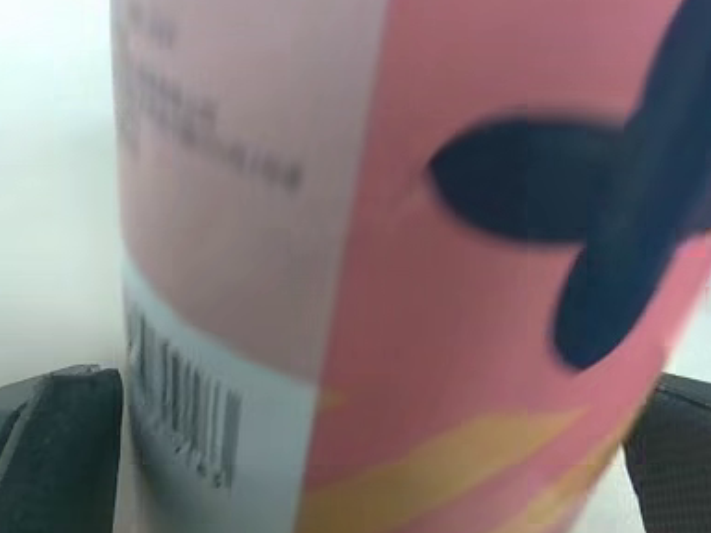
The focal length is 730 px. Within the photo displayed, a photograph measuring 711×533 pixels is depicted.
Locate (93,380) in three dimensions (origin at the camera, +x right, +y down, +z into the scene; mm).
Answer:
(-29, 13, 79)

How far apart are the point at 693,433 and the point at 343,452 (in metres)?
0.04

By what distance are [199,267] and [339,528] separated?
0.088 ft

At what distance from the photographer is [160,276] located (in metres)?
0.06

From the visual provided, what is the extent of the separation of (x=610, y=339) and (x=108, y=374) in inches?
2.17

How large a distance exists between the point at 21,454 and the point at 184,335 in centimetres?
1.9

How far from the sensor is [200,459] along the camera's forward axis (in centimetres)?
6.8

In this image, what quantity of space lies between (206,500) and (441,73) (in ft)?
0.15

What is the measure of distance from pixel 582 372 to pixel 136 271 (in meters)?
0.04

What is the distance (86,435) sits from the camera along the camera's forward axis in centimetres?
7.4

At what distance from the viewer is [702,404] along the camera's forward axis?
0.261 ft

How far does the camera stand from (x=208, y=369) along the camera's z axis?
63 mm

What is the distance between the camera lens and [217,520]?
70 mm

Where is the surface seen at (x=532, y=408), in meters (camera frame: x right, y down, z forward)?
(0.015, 0.012, 0.063)

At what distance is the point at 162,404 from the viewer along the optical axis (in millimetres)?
70

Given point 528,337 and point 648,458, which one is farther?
point 648,458

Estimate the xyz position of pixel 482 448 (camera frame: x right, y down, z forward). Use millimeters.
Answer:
(11, 16, 63)

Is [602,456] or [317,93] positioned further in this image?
[602,456]

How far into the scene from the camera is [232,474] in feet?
0.22

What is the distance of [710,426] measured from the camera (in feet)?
0.26
